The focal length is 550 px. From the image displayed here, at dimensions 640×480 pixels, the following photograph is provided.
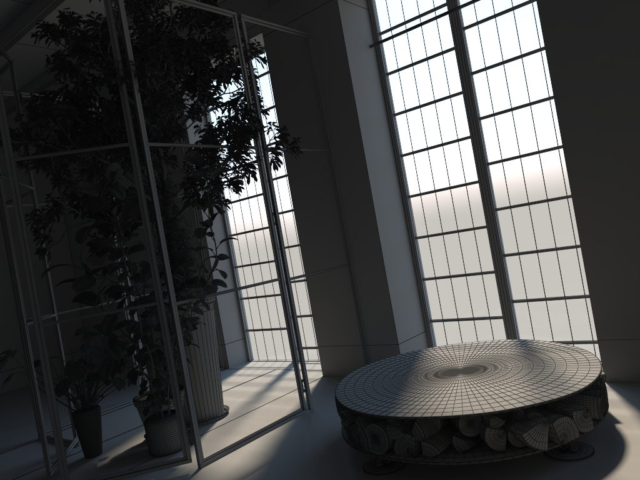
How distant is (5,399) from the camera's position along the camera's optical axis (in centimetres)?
770

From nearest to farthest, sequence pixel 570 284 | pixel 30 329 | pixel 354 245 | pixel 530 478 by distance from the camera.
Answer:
1. pixel 530 478
2. pixel 570 284
3. pixel 354 245
4. pixel 30 329

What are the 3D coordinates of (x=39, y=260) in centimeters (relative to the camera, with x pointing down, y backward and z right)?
(33, -887, -450)

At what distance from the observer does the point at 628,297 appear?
392 cm

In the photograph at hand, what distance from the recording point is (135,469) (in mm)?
3691

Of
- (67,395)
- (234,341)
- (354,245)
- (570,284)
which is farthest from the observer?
(234,341)

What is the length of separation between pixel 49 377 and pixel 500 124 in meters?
4.10

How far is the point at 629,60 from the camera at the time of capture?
3764mm

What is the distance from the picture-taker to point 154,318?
797 cm

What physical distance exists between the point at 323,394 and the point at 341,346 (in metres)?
0.65

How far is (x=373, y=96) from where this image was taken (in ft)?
17.9

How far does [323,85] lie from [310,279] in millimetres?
1952

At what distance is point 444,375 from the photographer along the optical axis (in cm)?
366

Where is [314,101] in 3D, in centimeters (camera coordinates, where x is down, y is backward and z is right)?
(-137, -549, -6)

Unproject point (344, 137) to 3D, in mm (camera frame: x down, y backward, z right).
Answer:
(-984, -5307, 230)

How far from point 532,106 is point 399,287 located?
6.57 ft

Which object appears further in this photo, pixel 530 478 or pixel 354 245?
pixel 354 245

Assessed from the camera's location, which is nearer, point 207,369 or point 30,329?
point 207,369

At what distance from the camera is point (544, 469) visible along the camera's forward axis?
291cm

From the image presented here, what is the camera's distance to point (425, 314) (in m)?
5.57

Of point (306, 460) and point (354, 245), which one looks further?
point (354, 245)

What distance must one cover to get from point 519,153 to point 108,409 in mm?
4831

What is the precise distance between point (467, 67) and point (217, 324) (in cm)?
427
